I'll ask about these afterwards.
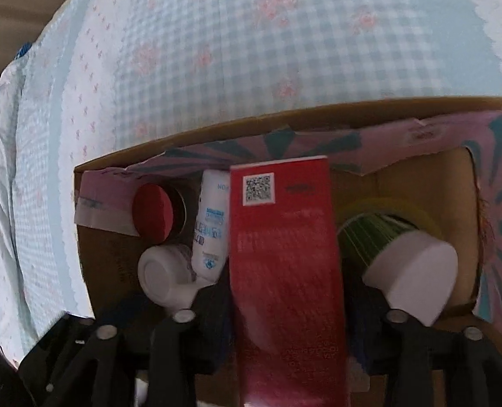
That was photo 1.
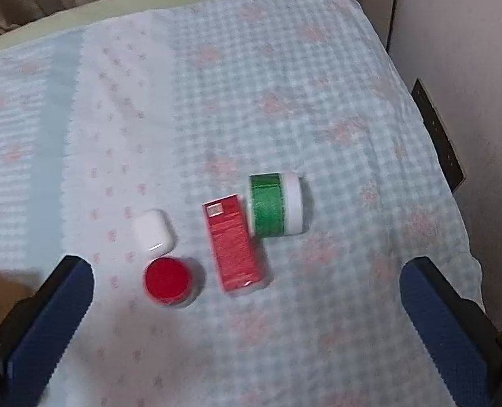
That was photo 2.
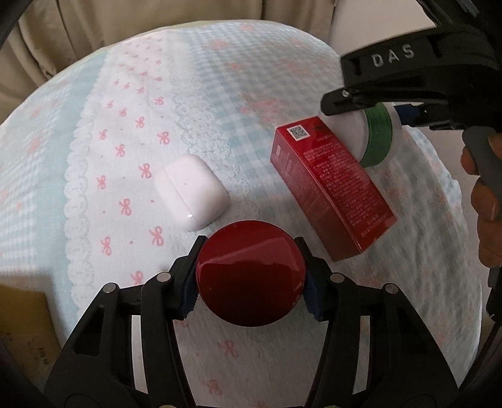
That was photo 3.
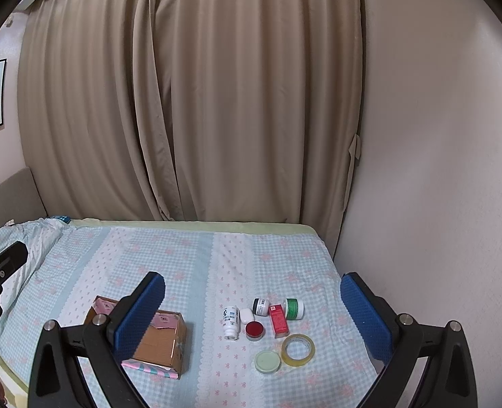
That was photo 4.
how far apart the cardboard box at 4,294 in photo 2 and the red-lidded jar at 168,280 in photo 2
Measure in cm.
20 cm
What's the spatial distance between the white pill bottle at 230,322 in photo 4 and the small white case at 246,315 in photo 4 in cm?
6 cm
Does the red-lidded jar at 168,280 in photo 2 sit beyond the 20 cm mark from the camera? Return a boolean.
True
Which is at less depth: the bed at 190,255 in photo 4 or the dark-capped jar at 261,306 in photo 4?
The dark-capped jar
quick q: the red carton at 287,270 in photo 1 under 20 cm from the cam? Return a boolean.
True
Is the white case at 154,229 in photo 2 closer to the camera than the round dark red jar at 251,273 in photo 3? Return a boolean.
False
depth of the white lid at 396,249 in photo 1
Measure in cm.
10 cm
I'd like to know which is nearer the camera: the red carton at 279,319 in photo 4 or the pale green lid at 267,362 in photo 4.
The pale green lid
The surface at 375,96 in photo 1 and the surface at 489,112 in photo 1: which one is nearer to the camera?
The surface at 489,112 in photo 1
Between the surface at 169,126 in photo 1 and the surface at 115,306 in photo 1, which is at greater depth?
The surface at 169,126 in photo 1
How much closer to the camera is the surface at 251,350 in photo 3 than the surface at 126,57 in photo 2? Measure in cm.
41 cm
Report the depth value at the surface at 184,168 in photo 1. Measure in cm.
18 cm
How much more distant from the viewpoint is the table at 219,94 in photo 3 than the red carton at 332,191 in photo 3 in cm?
9 cm
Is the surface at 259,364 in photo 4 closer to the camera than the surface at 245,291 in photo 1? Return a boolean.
False
